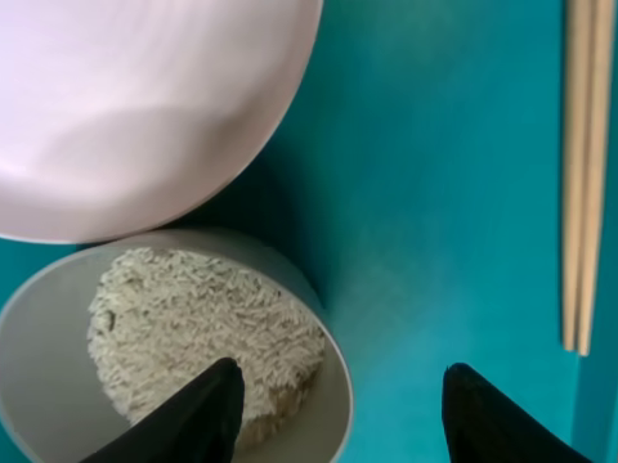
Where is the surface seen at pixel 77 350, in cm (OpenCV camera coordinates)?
(-9.0, 4.7, 17.2)

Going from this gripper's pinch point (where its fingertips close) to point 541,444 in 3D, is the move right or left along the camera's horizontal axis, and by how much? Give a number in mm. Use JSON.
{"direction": "right", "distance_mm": 25}

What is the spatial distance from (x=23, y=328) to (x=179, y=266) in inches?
2.09

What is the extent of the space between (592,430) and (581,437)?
0.40 inches

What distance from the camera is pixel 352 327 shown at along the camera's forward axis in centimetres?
18.6

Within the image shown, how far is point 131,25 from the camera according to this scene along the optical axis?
144 millimetres

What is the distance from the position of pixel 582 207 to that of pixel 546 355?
0.074 meters

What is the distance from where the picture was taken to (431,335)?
18.4 centimetres

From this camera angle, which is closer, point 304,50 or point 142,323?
point 304,50

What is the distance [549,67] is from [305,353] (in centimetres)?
14.4

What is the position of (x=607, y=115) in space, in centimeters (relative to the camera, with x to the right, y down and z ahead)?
(10.7, -4.2, 14.0)

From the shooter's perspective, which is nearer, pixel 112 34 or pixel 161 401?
pixel 112 34

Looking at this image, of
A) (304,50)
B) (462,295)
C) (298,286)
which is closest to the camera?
(304,50)

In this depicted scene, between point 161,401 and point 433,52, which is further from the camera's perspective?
point 161,401

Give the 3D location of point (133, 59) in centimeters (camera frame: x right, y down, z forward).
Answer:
(-6.0, -5.9, 14.8)

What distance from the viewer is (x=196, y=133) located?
0.155 meters

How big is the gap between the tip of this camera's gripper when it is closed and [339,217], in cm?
8.2

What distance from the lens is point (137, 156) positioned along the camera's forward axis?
16.1cm

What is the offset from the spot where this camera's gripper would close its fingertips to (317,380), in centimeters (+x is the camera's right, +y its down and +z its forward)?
(-0.4, 2.9, 8.2)

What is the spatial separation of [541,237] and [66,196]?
18.7cm

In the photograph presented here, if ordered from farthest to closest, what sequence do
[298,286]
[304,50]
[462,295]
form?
[462,295]
[298,286]
[304,50]

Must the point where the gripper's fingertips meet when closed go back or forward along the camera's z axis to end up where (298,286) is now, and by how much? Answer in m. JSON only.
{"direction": "forward", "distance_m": 0.058}

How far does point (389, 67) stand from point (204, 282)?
10.8cm

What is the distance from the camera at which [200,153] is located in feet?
0.515

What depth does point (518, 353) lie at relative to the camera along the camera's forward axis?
0.606 ft

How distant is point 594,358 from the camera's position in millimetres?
178

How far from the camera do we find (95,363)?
0.594 feet
